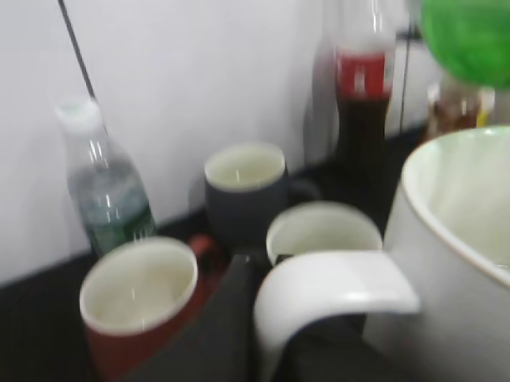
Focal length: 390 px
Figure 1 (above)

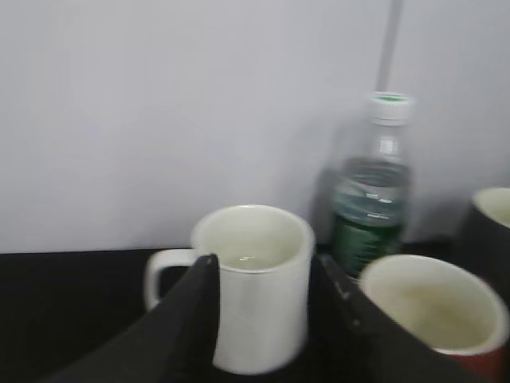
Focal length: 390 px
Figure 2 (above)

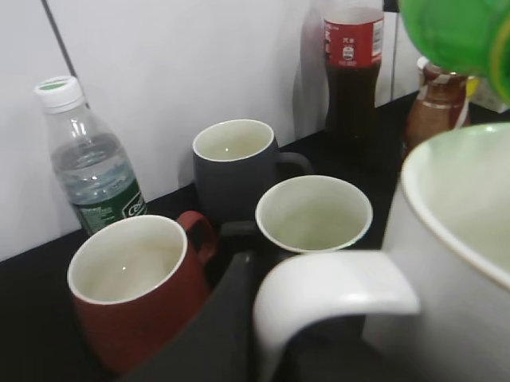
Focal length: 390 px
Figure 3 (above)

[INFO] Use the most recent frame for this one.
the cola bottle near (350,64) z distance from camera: 399 millimetres
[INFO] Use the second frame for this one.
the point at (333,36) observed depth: 348 millimetres
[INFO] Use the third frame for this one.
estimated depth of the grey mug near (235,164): 335 millimetres
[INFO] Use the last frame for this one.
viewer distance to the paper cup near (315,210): 307 millimetres
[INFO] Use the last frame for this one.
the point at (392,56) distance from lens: 508 millimetres
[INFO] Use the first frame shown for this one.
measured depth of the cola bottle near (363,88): 404 millimetres
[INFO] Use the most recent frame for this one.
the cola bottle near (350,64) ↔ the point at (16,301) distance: 375 millimetres
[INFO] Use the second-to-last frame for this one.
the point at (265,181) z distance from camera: 410 millimetres
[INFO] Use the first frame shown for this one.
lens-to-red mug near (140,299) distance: 294 millimetres
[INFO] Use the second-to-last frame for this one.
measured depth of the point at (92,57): 337 millimetres
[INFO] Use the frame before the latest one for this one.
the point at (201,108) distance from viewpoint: 367 millimetres
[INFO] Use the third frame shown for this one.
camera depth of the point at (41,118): 334 millimetres
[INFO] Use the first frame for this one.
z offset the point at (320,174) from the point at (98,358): 240 millimetres
